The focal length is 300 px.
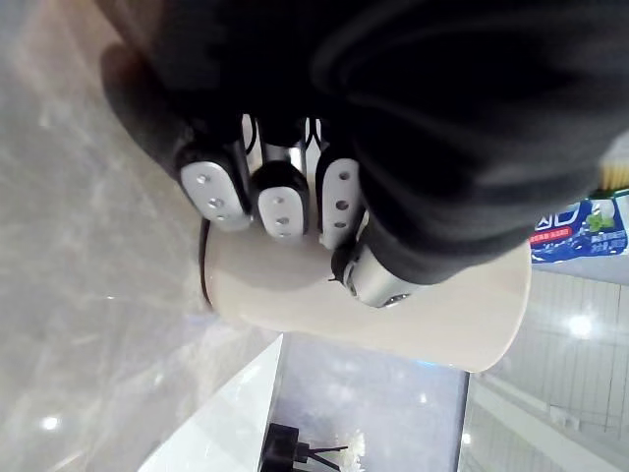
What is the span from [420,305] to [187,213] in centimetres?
10.8

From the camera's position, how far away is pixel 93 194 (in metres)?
0.079

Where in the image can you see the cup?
[372,310]

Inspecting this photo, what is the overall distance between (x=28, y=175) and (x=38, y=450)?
7.2 cm

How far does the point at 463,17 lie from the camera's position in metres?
0.041

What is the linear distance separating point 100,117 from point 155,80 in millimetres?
21

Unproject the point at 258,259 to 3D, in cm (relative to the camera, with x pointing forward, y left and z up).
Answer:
(13.8, 2.9, -0.6)

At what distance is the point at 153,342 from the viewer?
117mm

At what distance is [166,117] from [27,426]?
0.092m

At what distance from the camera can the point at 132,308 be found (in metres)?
0.101

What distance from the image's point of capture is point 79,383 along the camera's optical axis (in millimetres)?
87

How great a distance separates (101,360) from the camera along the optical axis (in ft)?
0.306

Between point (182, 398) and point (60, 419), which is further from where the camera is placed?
point (182, 398)

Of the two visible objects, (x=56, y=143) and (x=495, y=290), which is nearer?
(x=56, y=143)

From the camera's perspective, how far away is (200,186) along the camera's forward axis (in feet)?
0.300

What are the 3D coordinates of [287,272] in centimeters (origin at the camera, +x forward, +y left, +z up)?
(13.8, 1.6, -1.2)

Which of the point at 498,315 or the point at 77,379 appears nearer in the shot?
the point at 77,379

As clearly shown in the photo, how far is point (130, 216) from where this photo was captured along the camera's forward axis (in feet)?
0.304
